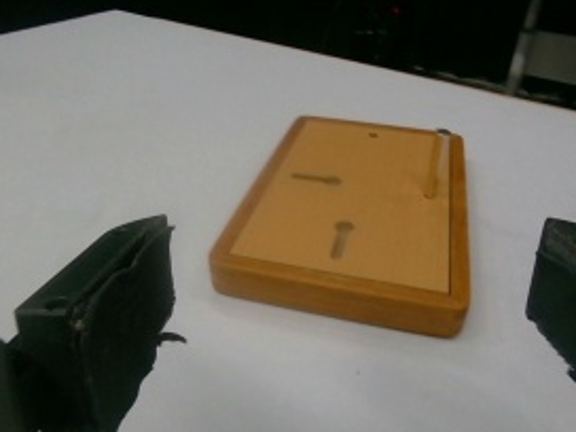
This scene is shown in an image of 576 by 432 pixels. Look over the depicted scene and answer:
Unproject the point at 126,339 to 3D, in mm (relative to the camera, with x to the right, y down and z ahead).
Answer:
(-26, 20, 75)

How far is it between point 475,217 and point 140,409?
211 mm

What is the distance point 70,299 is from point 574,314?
0.267 feet

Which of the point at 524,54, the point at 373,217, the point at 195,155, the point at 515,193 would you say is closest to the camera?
the point at 373,217

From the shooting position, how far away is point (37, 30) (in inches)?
24.41

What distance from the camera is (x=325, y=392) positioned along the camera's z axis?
7.20 inches

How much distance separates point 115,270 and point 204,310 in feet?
0.494

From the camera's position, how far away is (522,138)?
0.361 meters

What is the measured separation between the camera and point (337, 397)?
18.1 centimetres

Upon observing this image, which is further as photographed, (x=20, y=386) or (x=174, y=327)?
(x=174, y=327)

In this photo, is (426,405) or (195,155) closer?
(426,405)

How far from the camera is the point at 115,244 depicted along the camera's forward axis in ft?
0.264

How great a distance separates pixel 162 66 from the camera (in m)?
0.502

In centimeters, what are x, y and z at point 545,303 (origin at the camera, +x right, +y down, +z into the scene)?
(4.9, 1.7, 8.5)

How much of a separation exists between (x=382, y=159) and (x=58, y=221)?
201mm

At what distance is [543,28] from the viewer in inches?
60.25

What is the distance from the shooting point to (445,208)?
24.9cm

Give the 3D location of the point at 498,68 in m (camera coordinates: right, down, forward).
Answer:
(0.854, -0.596, 1.836)

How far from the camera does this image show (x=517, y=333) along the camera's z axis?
20.5 cm

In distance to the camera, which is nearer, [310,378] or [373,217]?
[310,378]

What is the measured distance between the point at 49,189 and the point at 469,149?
300mm

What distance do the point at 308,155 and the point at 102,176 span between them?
0.463ft

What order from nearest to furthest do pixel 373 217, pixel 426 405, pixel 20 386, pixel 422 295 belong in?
1. pixel 20 386
2. pixel 426 405
3. pixel 422 295
4. pixel 373 217
